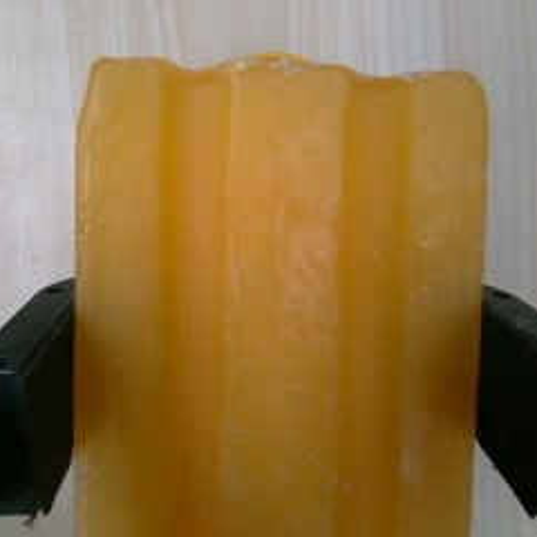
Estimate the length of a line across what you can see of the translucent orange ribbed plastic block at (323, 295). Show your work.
Physical size ≈ 6.1 cm
Opposite edges: (77, 295), (479, 295)
Size in pixels = 479 - 77 = 402 px
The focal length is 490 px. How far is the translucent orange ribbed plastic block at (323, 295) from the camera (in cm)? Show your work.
Depth = focal length × physical size / size in pixels = 490 × 6.1 / 402 = 7.4 cm
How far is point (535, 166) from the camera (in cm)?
16.8
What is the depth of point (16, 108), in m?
0.16
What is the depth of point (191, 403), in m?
0.07
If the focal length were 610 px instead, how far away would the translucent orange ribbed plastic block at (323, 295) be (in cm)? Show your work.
Depth = focal length × physical size / size in pixels = 610 × 6.1 / 402 = 9.3 cm
